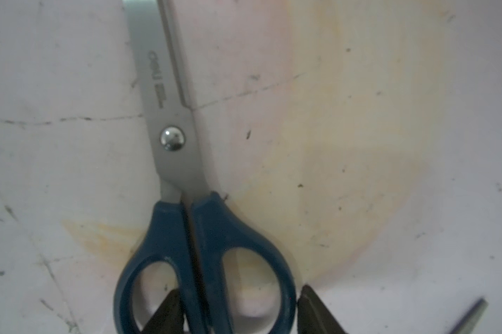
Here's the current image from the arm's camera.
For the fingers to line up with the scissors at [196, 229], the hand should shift 15 millimeters to the left.
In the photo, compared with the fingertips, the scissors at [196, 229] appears higher.
